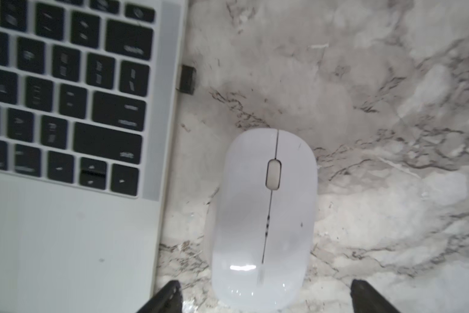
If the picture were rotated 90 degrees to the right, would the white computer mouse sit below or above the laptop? below
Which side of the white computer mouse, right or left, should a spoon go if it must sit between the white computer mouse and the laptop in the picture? left
